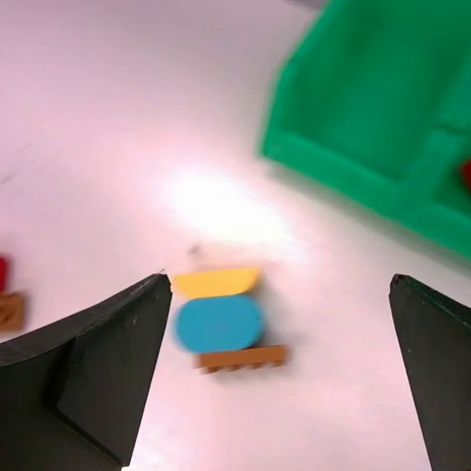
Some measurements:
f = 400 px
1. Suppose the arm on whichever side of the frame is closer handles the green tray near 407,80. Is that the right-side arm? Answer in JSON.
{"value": "yes"}
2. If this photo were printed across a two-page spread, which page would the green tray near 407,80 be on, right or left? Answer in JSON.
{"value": "right"}
